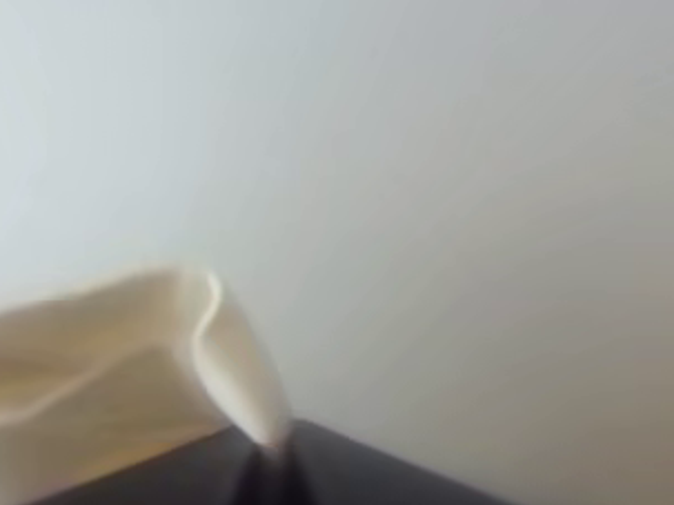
Prompt: Give me the depth of pixel (339, 14). Answer in a sentence.
Response: The distance between the lens and pixel (339, 14) is 67.7 centimetres.

Prompt: How far off is pixel (72, 208) from whoever took this picture? Answer in a sentence.
Response: In this image, the depth of pixel (72, 208) is roughly 78.3 centimetres.

Prompt: What's the distance from my viewpoint to pixel (563, 114)? Answer in a sentence.
Response: The camera sees pixel (563, 114) at a depth of 64.5 centimetres.

Prompt: I'd like the distance from the camera to pixel (105, 256). Answer in a sentence.
Response: From the viewpoint of this photo, pixel (105, 256) is 78.2 centimetres away.

Prompt: what depth is pixel (179, 112) at
Answer in a sentence.
Response: Looking through the camera, pixel (179, 112) is about 73.3 centimetres away.

Prompt: I want to know how far pixel (637, 483) is from the camera. Answer in a sentence.
Response: The photo places pixel (637, 483) at a depth of 68.9 centimetres.

